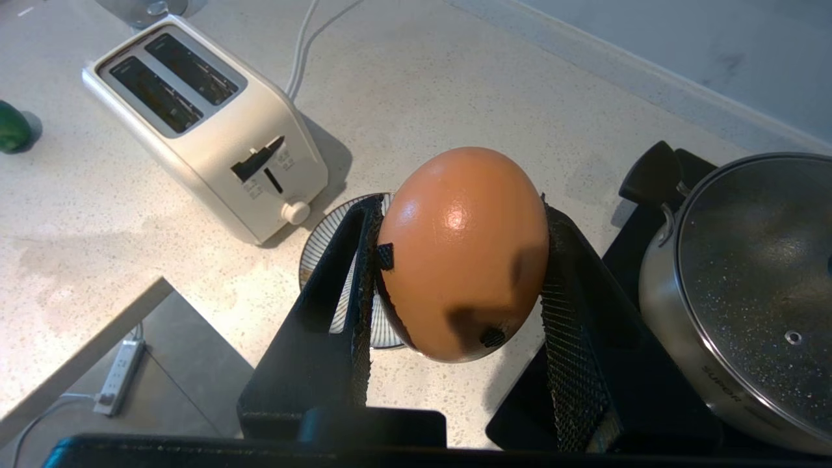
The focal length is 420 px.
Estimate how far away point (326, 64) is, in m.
0.637
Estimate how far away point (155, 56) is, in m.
0.429
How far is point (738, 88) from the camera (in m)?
0.499
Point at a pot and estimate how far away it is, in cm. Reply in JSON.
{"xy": [748, 305], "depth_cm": 32.5}
